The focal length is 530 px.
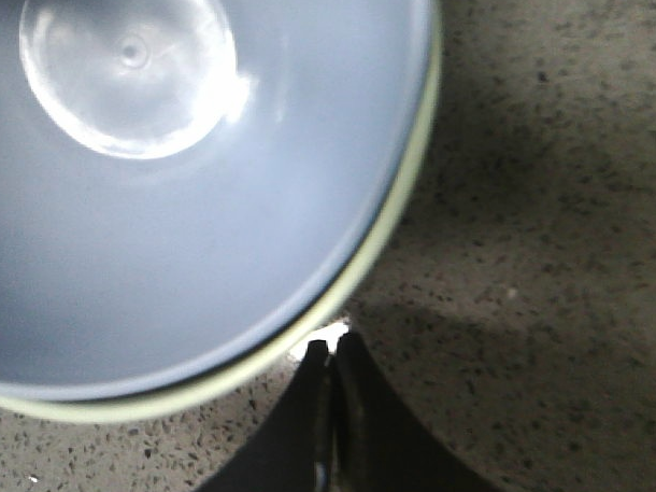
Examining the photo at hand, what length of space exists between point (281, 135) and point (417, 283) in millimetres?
55

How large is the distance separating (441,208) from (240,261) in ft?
0.190

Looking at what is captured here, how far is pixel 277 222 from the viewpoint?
0.123 metres

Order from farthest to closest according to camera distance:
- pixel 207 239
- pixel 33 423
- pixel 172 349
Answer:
pixel 33 423
pixel 207 239
pixel 172 349

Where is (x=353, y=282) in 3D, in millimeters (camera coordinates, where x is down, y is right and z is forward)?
(6, 4, 93)

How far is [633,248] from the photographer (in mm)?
136

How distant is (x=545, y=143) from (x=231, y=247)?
8.7cm

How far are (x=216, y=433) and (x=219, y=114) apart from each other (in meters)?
0.091

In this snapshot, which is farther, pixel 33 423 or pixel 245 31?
pixel 33 423

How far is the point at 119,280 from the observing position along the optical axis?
0.433 feet

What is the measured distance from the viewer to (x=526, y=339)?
0.140 m

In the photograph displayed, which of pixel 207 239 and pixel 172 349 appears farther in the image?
pixel 207 239

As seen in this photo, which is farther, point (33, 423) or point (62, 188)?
point (33, 423)

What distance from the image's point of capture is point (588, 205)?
5.47 inches

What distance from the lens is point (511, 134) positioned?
0.470ft

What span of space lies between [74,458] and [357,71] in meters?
0.141

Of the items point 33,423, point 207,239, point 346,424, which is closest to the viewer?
point 346,424

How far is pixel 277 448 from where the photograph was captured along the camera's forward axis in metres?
0.073

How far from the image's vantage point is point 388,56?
0.319ft

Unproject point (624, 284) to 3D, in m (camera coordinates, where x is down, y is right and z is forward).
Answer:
(0.010, 0.076, 0.137)

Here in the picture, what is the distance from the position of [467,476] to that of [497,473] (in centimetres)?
8.6

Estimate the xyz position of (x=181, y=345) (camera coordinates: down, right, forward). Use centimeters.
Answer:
(2.0, -3.0, 11.1)

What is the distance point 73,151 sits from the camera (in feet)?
0.486
